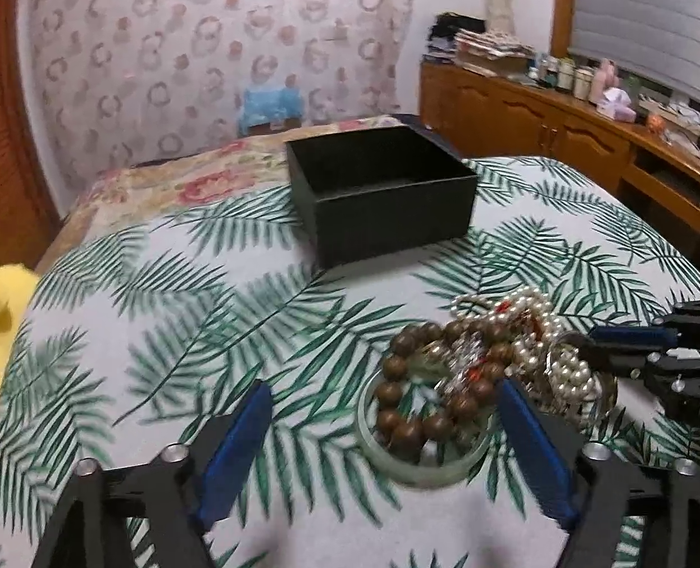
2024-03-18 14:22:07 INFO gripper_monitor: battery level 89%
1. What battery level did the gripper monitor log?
89%
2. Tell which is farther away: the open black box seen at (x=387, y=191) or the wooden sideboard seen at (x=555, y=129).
the wooden sideboard
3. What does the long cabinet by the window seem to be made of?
Brown wood
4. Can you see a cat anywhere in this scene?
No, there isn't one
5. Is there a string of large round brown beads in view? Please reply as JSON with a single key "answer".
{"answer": "yes"}
